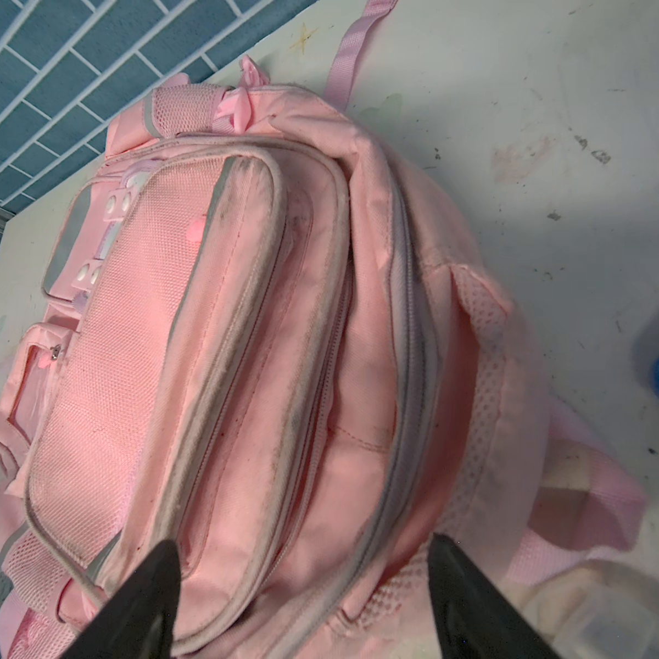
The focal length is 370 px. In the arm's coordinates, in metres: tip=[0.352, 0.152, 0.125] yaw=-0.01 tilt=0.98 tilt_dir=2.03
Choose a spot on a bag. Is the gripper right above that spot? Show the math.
Bag: pixel (275, 394)
Going straight down, the gripper lands at: (352, 544)
Error right in the picture ≈ -0.021 m
Error up in the picture ≈ 0.046 m
Picture right, in the arm's axes = (cos(yaw), sin(yaw)) = (cos(-0.01), sin(-0.01)) = (1.000, -0.010)
Picture up, in the arm's axes = (-sin(yaw), cos(yaw)) = (0.010, 1.000)
Move = error right * picture right + error up * picture up = -0.021 * (1.000, -0.010) + 0.046 * (0.010, 1.000) = (-0.021, 0.046) m
Goal = tip + move = (0.352, 0.152) + (-0.021, 0.046) = (0.331, 0.198) m
Distance to move = sqrt((-0.021)^2 + 0.046^2) = 0.051 m
Lined up (within 0.02 m)? 0.051 >= 0.02, so no
